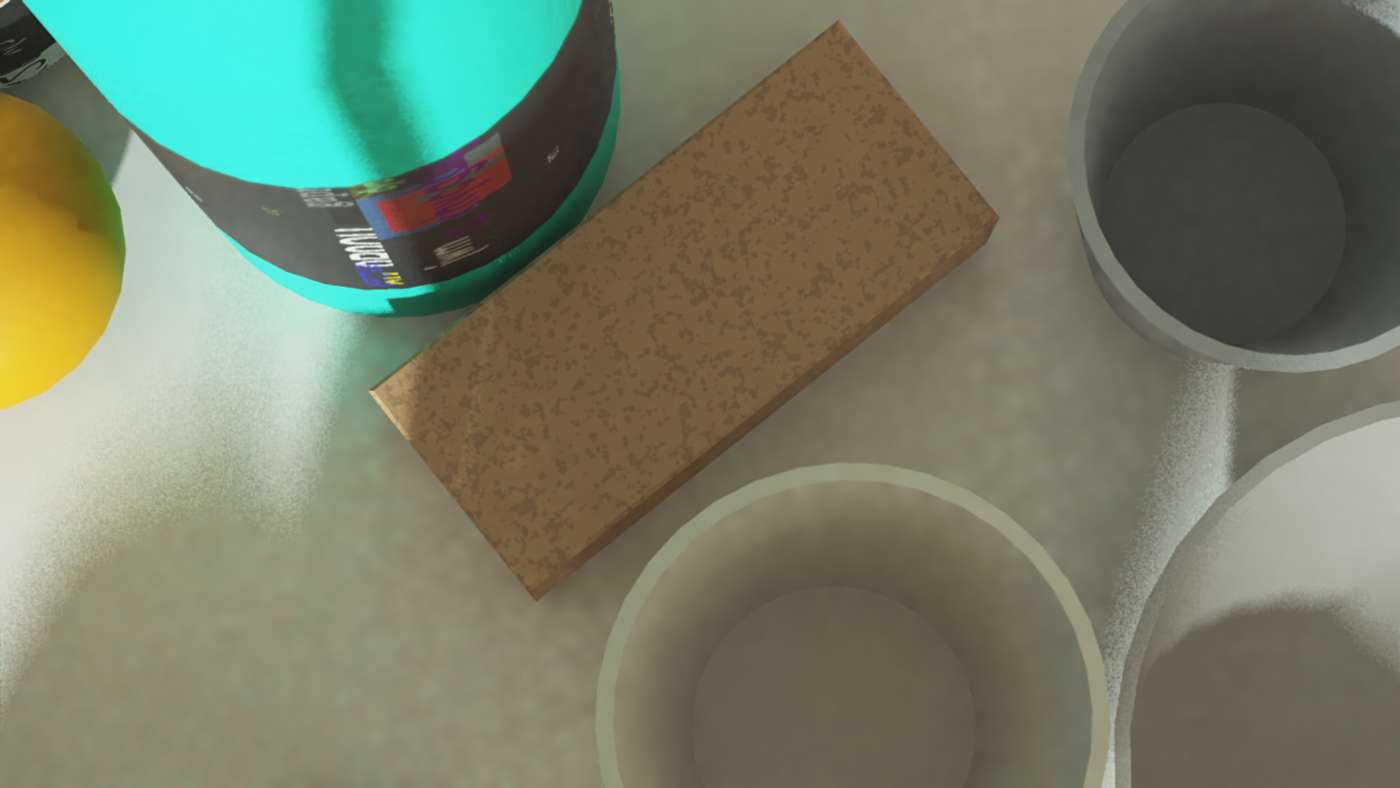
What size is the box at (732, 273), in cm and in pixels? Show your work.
Physical size ~ 11.3 cm
Opposite edges: (452, 496), (921, 123)
Apparent size = sqrt((921 - 452)**2 + (496 - 123)**2) = 599 px
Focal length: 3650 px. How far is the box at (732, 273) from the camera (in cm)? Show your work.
Depth = focal length * physical size / apparent size = 3650 * 11.3 / 599 = 68.9 cm
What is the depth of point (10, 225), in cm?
66.4
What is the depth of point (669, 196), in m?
0.69
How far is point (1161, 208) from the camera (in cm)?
71.5
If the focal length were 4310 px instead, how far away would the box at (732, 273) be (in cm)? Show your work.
Depth = focal length * physical size / apparent size = 4310 * 11.3 / 599 = 81.3 cm
